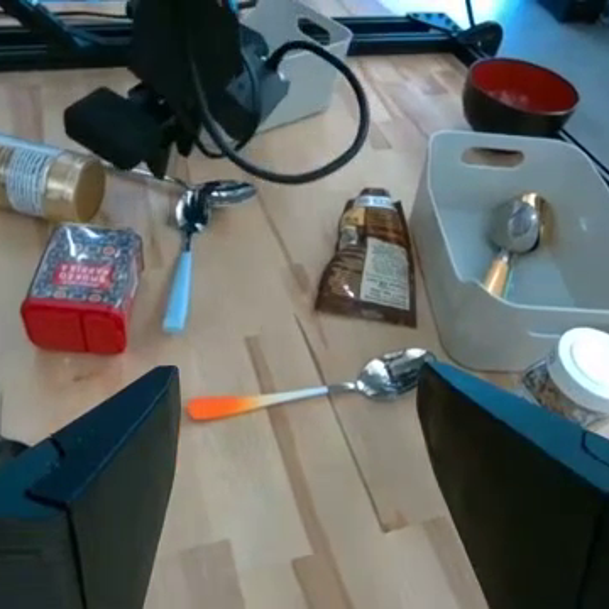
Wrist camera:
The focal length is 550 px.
The separation between the fingertips and the silver spoon at (388, 378) measures 278 mm.
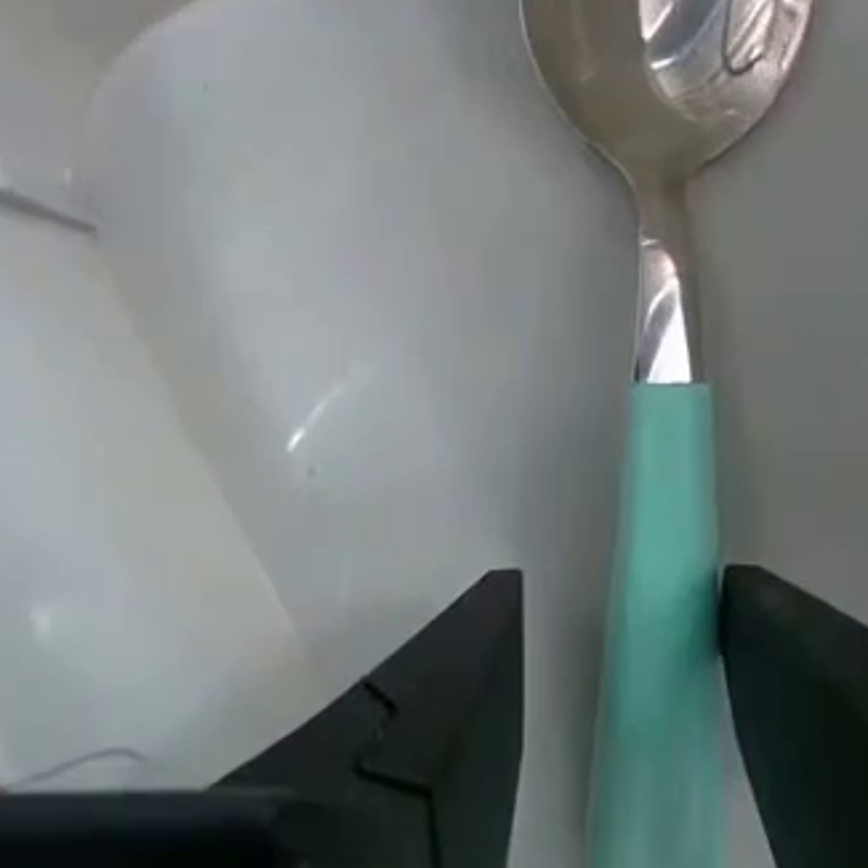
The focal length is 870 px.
The separation between the fingertips and the silver spoon at (664, 65) measures 68 mm.
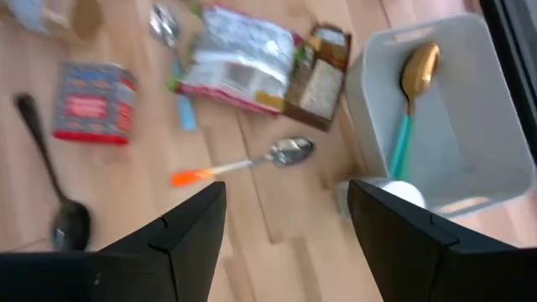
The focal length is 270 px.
The separation between the fingertips and the gold spoon at (420, 66) measures 294 mm.
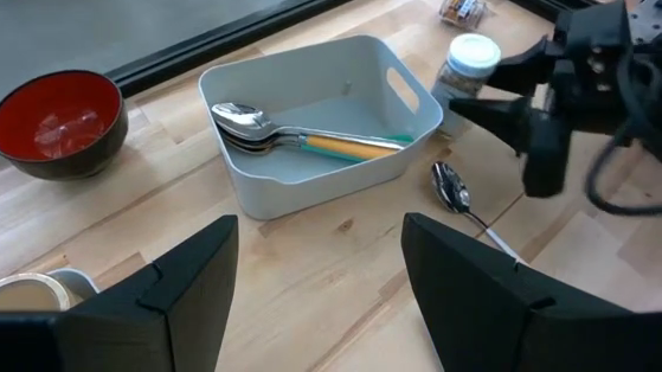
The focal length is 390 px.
The separation between the fingertips and the round white lid at (474, 58) measures 303 mm.
